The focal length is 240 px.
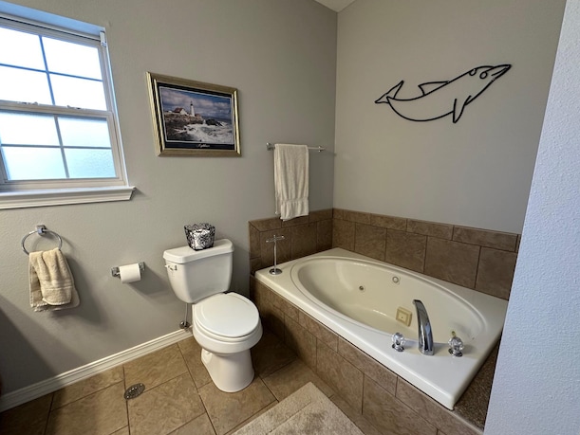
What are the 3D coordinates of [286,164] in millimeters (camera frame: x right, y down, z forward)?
(-32, -442, 2028)

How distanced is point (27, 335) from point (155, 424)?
87 centimetres

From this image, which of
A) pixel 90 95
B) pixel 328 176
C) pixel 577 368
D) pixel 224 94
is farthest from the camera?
pixel 328 176

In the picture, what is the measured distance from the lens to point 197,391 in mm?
1422

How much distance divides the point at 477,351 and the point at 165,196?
1.92 m

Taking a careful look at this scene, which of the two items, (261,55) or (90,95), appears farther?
(261,55)

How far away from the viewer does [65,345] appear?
1427mm

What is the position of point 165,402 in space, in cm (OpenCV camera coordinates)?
(-70, 105, 136)

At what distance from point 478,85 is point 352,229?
137 cm

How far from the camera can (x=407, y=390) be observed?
1008 millimetres

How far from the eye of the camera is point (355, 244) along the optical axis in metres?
2.34

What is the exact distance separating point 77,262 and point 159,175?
68 cm

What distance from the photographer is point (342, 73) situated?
2.25 m

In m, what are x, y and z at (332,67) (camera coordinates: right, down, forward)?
(0.39, -1.38, 2.26)

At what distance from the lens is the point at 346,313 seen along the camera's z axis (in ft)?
6.56

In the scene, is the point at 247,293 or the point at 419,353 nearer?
the point at 419,353

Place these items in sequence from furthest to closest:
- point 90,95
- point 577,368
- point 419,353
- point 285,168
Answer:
1. point 285,168
2. point 90,95
3. point 419,353
4. point 577,368

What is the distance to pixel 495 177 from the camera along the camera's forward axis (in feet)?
4.87

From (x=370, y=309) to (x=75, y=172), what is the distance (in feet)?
7.45

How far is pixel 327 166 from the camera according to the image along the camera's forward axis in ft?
7.94

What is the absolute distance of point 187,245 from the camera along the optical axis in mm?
1721

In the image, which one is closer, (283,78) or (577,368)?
(577,368)

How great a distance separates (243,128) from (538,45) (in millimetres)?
1742
